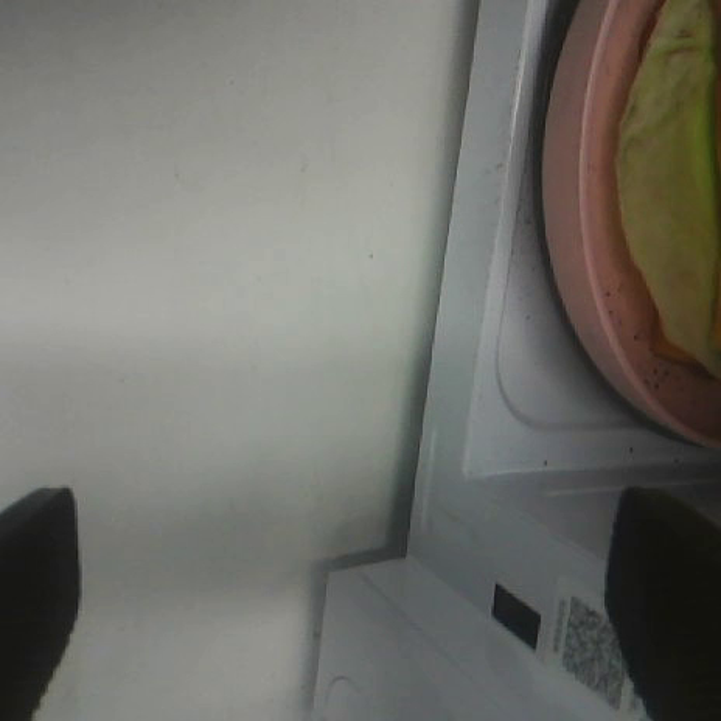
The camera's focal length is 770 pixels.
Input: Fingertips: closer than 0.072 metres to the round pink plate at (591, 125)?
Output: no
